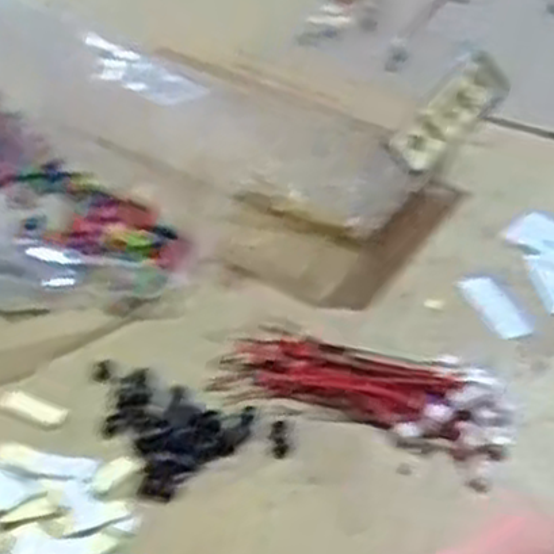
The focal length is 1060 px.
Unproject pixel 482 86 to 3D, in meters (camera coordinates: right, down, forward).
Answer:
(0.114, -0.105, 0.601)

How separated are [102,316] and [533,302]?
21.7cm

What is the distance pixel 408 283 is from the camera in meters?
0.545

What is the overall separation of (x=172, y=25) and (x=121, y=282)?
53.4 cm

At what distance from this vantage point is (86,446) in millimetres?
457

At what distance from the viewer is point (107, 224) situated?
0.575 meters

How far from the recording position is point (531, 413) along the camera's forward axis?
0.475 m

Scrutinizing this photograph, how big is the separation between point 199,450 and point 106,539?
5.7 cm

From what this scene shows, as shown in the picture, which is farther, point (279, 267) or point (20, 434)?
point (279, 267)

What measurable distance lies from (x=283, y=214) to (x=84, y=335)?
0.139 meters

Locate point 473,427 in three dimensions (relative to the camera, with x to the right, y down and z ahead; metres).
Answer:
(0.087, 0.067, 0.464)

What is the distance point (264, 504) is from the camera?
1.428ft

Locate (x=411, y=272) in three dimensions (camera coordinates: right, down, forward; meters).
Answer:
(0.069, -0.002, 0.551)

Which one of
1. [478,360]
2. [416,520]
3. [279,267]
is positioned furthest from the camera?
[279,267]

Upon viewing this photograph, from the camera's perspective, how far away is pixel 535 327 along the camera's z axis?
1.744 ft

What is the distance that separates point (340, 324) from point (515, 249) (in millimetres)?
120

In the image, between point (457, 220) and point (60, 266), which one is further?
point (457, 220)

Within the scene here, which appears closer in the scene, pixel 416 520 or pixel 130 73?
pixel 416 520

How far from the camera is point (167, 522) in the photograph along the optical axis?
0.425 m

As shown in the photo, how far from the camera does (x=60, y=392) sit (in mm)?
483

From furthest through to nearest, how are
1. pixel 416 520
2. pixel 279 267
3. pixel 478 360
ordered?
pixel 279 267
pixel 478 360
pixel 416 520

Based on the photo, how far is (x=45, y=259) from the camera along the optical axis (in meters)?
0.501

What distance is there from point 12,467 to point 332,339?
0.162 meters
